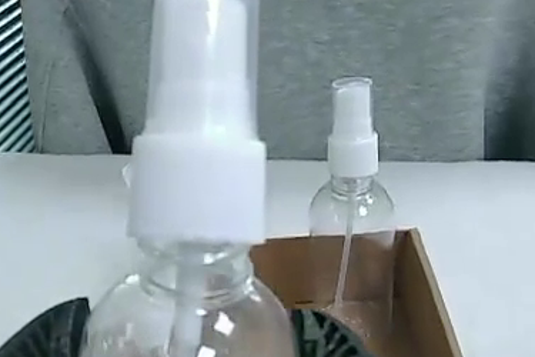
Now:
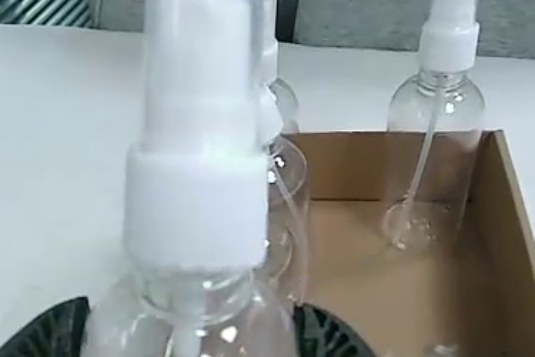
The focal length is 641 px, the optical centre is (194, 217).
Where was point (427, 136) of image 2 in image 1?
[346, 238]
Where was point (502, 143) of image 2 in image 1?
[417, 240]
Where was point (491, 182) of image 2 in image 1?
[413, 277]
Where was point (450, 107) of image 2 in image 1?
[363, 210]
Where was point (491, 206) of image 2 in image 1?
[416, 300]
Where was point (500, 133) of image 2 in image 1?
[414, 231]
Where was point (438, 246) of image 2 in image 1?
[372, 342]
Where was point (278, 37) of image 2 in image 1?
hidden
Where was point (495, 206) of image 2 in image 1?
[419, 299]
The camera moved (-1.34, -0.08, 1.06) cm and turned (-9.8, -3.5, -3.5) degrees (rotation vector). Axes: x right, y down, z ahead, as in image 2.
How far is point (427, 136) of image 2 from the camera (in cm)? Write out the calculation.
In image 1: (346, 238)
Lens distortion: small
Corrected for the turn = (346, 238) rotated by (9.8, 3.5, 3.5) degrees = (391, 138)
Parallax in x = 391 − 427 = -36 px
Pixels from centre = 391 − 194 = 197 px
Depth = (focal length × move right − pixels from centre × move ahead) / parallax = (641 × (-1.34) − 197 × 1.06) / (-36) = (-858.94 − 208.82) / (-36) = -1067.76 / (-36) = 29.7 cm
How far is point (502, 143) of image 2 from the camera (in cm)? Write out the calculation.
In image 1: (417, 240)
Lens distortion: small
Corrected for the turn = (417, 240) rotated by (9.8, 3.5, 3.5) degrees = (465, 144)
Parallax in x = 465 − 502 = -37 px
Pixels from centre = 465 − 194 = 271 px
Depth = (focal length × move right − pixels from centre × move ahead) / parallax = (641 × (-1.34) − 271 × 1.06) / (-37) = (-858.94 − 287.26) / (-37) = -1146.2 / (-37) = 31.0 cm
